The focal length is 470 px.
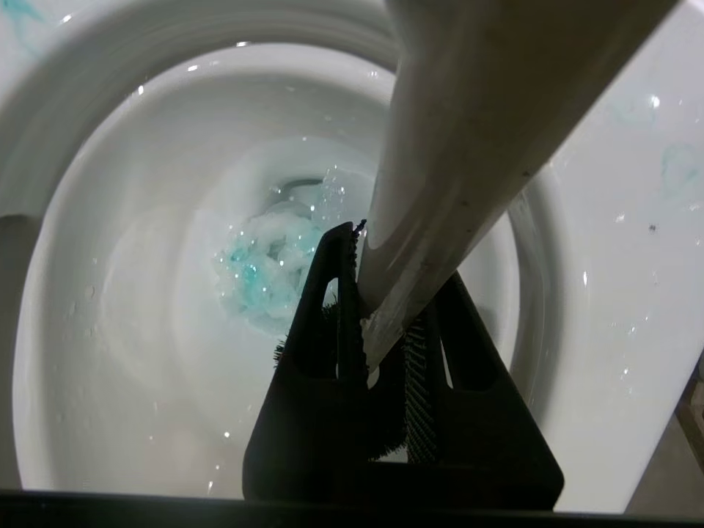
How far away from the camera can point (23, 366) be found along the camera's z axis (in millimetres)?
256

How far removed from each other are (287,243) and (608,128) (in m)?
0.224

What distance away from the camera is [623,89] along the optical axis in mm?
187

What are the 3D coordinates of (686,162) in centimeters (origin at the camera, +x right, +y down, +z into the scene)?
(13.2, -4.0, 19.0)

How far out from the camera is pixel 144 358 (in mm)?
328

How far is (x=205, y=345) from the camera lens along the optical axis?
13.77 inches

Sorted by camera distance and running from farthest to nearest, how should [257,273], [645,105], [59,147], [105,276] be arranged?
[257,273] → [105,276] → [59,147] → [645,105]

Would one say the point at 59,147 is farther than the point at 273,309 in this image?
No

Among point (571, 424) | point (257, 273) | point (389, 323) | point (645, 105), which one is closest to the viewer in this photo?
point (389, 323)

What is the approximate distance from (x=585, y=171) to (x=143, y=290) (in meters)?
0.279

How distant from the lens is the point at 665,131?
189mm

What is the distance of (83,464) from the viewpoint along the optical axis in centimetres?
28.6

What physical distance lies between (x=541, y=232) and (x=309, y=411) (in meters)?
0.181

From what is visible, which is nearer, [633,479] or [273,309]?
[633,479]

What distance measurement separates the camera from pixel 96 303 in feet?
0.986

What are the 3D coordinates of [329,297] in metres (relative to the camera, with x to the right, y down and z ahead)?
(-0.005, 0.007, 0.103)

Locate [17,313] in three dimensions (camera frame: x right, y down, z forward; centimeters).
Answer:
(-18.4, 2.7, 25.0)

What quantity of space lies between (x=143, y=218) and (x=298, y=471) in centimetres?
28.1

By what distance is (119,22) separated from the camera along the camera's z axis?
0.660 feet

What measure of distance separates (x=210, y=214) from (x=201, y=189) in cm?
2.0

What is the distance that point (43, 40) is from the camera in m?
0.195

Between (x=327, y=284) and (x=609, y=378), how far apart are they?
0.156 m

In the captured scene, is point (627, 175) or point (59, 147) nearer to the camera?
point (627, 175)
